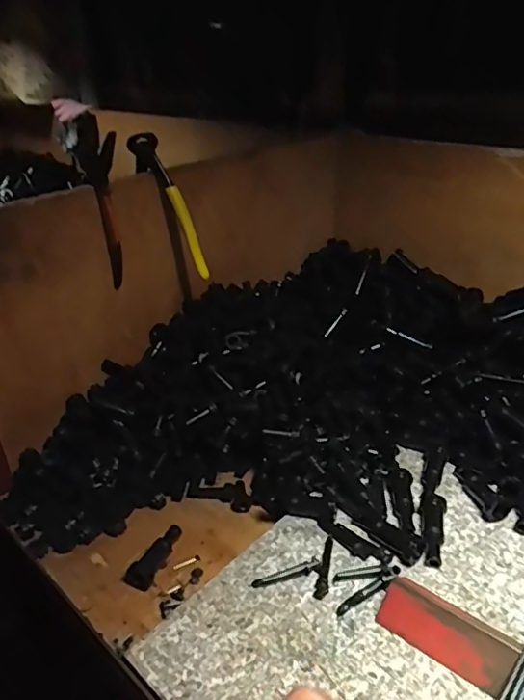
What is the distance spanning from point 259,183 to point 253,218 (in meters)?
0.05

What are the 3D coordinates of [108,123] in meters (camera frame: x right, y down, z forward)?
(-0.219, -0.322, 0.784)

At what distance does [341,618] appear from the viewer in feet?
1.42

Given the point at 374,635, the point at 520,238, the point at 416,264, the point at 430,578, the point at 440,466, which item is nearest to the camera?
the point at 374,635

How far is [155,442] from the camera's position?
1.976 ft

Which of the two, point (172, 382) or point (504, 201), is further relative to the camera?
point (504, 201)

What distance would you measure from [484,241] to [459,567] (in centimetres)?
43.3

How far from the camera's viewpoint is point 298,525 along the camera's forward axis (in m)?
0.52

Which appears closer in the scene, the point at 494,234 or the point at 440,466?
the point at 440,466

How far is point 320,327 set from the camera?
0.68m

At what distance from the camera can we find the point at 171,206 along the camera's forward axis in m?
0.62

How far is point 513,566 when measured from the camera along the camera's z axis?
47.0 centimetres

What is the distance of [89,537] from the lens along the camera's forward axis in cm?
54.4

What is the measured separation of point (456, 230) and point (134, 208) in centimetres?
43.4

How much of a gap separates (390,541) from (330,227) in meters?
0.55

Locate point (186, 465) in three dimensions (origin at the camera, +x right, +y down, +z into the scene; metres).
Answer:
(-0.083, 0.126, 0.601)

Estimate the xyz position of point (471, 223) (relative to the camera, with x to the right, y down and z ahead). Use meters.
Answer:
(0.278, -0.168, 0.729)

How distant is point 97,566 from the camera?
51.6cm

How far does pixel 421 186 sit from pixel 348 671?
60.8cm

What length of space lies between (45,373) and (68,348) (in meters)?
0.04

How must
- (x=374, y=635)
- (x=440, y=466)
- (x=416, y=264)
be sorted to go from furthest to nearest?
(x=416, y=264) → (x=440, y=466) → (x=374, y=635)

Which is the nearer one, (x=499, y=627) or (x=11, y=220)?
(x=499, y=627)

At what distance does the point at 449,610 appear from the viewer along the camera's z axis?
1.335 ft
